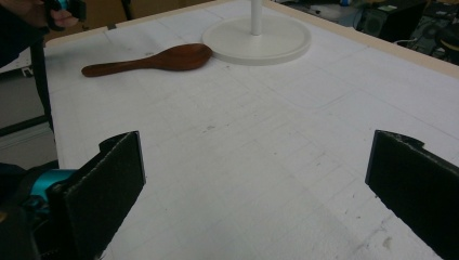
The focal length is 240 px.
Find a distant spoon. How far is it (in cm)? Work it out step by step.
Location: (157, 60)
Opposite edges: (81, 72), (212, 53)
Apparent span = sqrt((212 - 81)^2 + (72 - 53)^2) = 132 px
True span ≈ 21.8 cm
Depth = focal length * true span / apparent span = 240 * 21.8 / 132 = 39.6 cm
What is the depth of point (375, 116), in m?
0.29
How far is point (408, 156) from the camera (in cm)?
7.2
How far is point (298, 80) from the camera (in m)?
0.35
